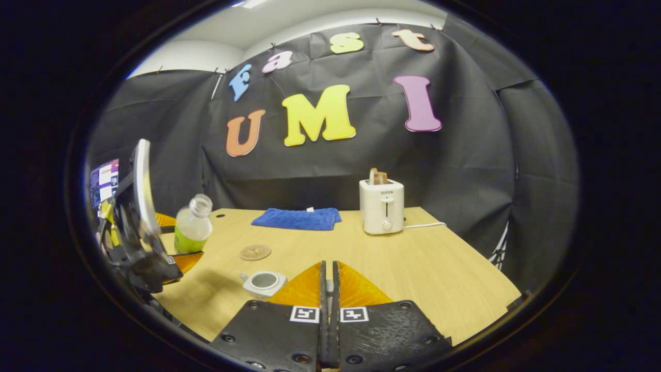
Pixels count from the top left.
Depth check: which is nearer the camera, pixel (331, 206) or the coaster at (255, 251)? The coaster at (255, 251).
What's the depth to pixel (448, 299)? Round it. 18 cm.
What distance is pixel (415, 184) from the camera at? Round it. 67 cm.
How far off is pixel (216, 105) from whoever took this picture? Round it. 101 cm.
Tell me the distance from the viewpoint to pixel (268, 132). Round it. 84 cm.
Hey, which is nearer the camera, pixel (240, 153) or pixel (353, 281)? Pixel (353, 281).
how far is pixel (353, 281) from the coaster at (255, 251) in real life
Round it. 40 cm.
